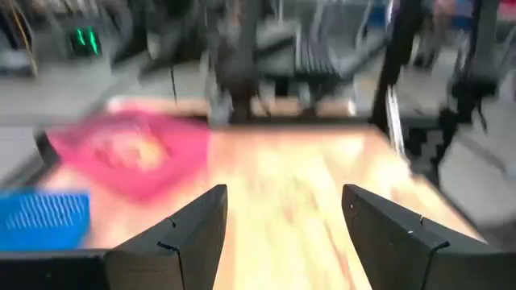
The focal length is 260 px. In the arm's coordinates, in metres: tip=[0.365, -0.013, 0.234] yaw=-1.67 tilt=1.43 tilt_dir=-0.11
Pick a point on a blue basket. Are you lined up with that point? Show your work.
Blue basket: pixel (43, 218)
Going straight down, the gripper lands: below the image
Error right in the image: about -0.316 m
Error up in the image: about 0.192 m
Image right, in the arm's axes = (cos(yaw), sin(yaw)) = (cos(-1.67), sin(-1.67)) = (-0.099, -0.995)
Image up, in the arm's axes = (-sin(yaw), cos(yaw)) = (0.995, -0.099)
Move = error right * image right + error up * image up = -0.316 * (-0.099, -0.995) + 0.192 * (0.995, -0.099) = (0.222, 0.295) m
Target = tip + move = (0.365, -0.013) + (0.222, 0.295) = (0.587, 0.282) m
Length of the move = sqrt(0.222^2 + 0.295^2) = 0.369 m
Lined up (within 0.02 m)? 0.369 >= 0.02, so no
